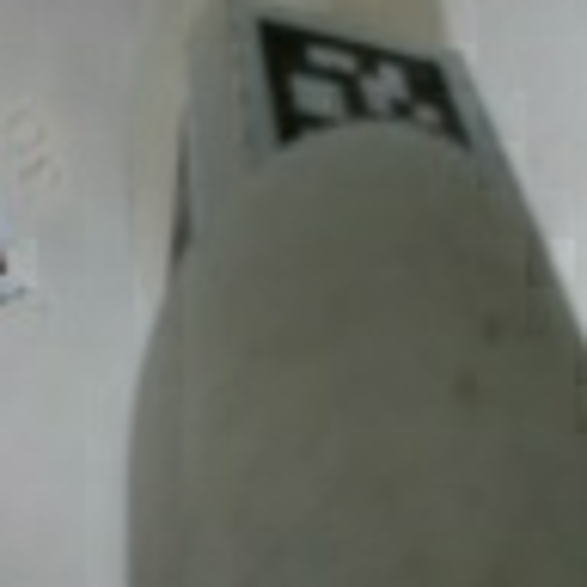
### Which of the spot at (107, 107) or the spot at (64, 492) is the shorter distance from the camera?
The spot at (107, 107).

### How much distance separates the camera from the spot at (58, 143)?
Around 15.4 cm.

### Along the viewing direction, how far away is the spot at (9, 449)?
Around 17.3 cm.

